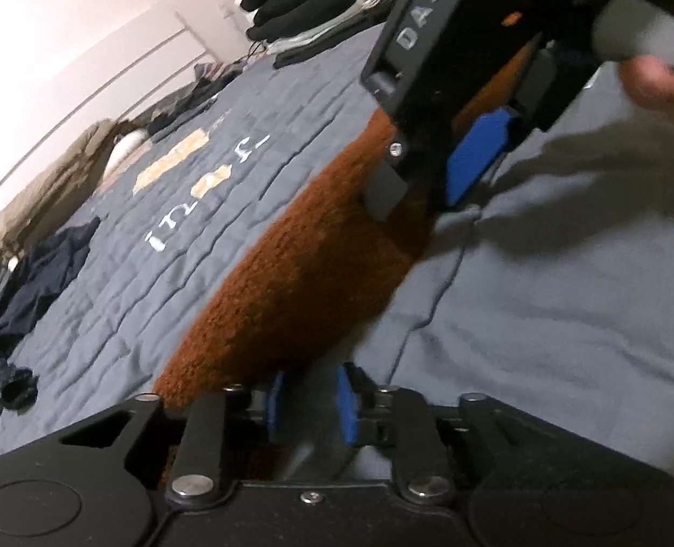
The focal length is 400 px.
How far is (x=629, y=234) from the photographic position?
132 millimetres

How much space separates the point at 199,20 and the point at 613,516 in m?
2.069

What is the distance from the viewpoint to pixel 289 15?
690 mm

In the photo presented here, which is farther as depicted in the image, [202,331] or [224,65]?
[224,65]

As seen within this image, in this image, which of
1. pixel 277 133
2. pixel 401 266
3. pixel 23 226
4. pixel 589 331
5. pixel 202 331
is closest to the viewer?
pixel 589 331

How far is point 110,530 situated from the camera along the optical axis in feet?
0.143

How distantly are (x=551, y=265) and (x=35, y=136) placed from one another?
5.648ft

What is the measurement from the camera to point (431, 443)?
0.246 feet

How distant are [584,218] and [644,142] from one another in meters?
0.069

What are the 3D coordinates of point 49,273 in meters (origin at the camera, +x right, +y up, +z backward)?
(-0.490, 0.000, -0.564)

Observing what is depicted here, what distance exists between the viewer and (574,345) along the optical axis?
0.119 m

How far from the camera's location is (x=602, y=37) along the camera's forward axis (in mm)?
91

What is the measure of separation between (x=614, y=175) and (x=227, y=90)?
1.073m

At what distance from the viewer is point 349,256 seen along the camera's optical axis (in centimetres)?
16.4

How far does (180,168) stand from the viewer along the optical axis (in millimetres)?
616

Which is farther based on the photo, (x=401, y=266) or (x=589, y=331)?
(x=401, y=266)

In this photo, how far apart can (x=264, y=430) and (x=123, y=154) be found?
1367mm

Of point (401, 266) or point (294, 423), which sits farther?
point (401, 266)

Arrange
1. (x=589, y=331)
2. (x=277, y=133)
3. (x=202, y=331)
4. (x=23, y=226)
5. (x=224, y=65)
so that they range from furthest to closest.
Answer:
(x=224, y=65), (x=23, y=226), (x=277, y=133), (x=202, y=331), (x=589, y=331)

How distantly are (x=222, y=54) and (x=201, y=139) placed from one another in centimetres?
124.7

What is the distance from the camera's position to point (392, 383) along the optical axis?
0.145 metres

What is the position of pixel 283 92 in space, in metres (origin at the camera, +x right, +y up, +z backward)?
(-0.085, 0.297, -0.611)

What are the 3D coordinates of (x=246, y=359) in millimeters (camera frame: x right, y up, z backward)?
(-34, -33, -149)
